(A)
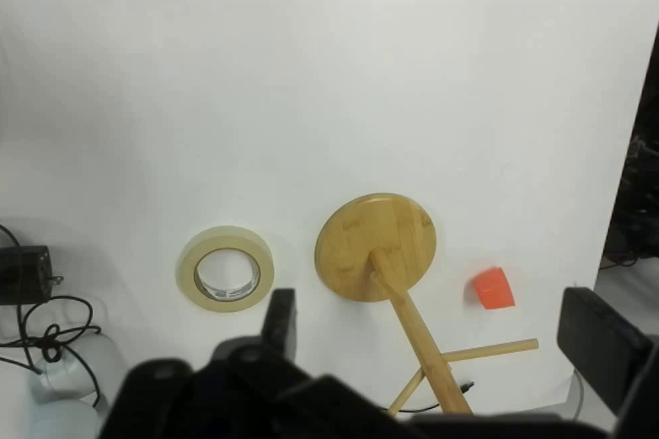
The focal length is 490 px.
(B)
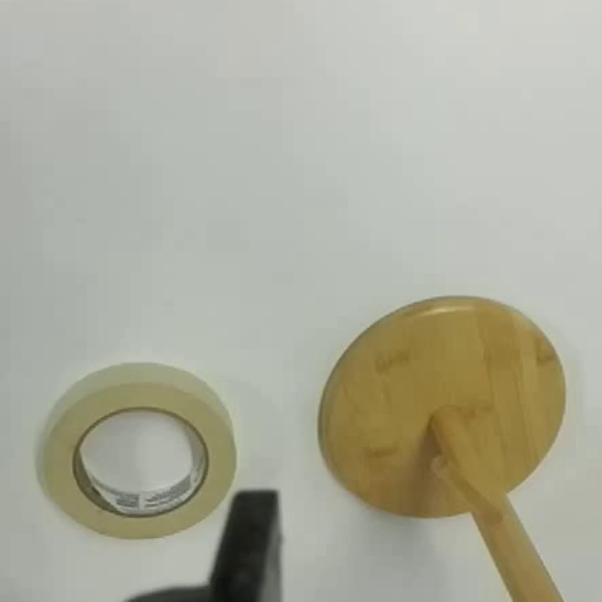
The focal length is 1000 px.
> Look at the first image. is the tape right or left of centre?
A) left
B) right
A
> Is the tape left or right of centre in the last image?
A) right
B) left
B
